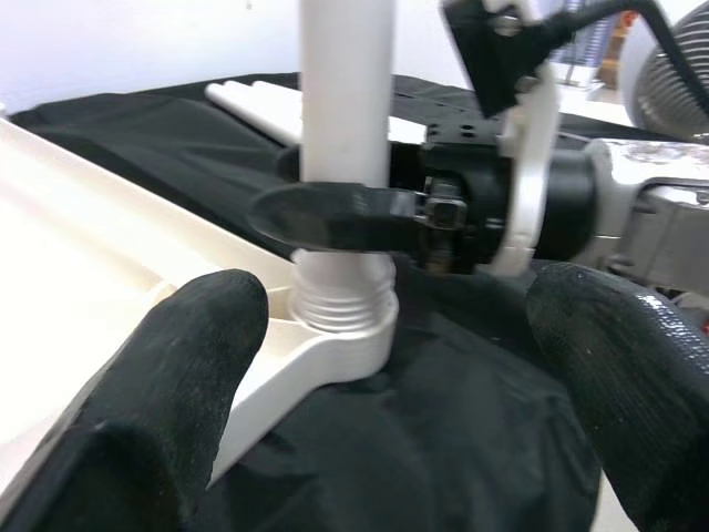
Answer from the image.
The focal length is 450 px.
<question>How far is the point at x=378, y=334 from where the picture was taken? (Unit: m) Tell me briefly.</question>
<answer>Depth: 0.211 m.</answer>
<question>From the camera, how far is the point at x=340, y=98? (Unit: m) Tell me briefly.</question>
<answer>It's roughly 0.168 m from the lens.</answer>
<question>Between the point at x=198, y=314 and the point at x=437, y=331, how far is it? (Unit: m) Tell me briefly.</question>
<answer>Just about 0.187 m.</answer>
<question>Which has the larger distance to the camera, the point at x=660, y=150 or the point at x=486, y=62? Tell me briefly.</question>
<answer>It's the point at x=660, y=150.</answer>
<question>What's the z-distance of the point at x=437, y=331 from the camera? (Unit: m) Tell me briefly.</question>
<answer>It's about 0.246 m away.</answer>
<question>Estimate depth: the point at x=654, y=343. (Unit: m) Tell me briefly.</question>
<answer>0.066 m or so.</answer>
<question>How far into the scene is the point at x=198, y=314, counting from the camera? (Unit: m) Tell me briefly.</question>
<answer>0.074 m.</answer>
